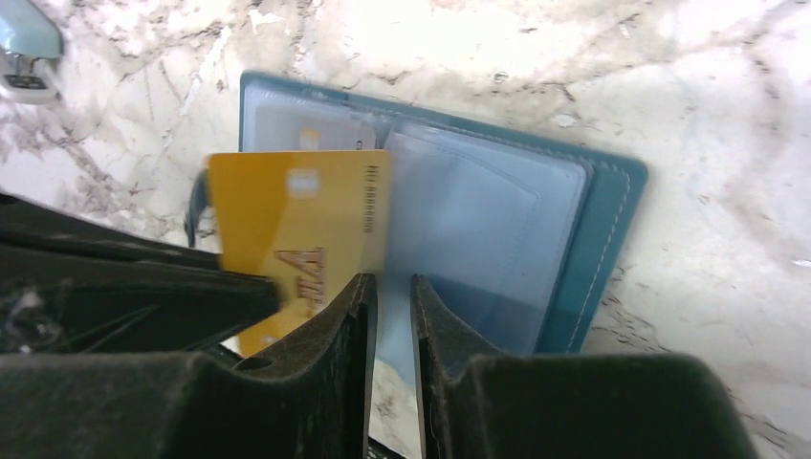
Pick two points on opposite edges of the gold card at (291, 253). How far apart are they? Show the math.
Physical size: about 5.5 cm
Opposite edges: (221, 255), (384, 251)
Apparent size = sqrt((384 - 221)^2 + (255 - 251)^2) = 163 px
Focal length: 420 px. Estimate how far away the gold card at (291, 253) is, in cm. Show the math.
Depth = focal length * physical size / apparent size = 420 * 5.5 / 163 = 14.2 cm
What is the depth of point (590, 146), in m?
0.116
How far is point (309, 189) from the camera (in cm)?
13.5
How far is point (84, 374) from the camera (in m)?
0.033
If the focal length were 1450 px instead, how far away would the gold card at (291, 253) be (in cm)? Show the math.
Depth = focal length * physical size / apparent size = 1450 * 5.5 / 163 = 48.9 cm
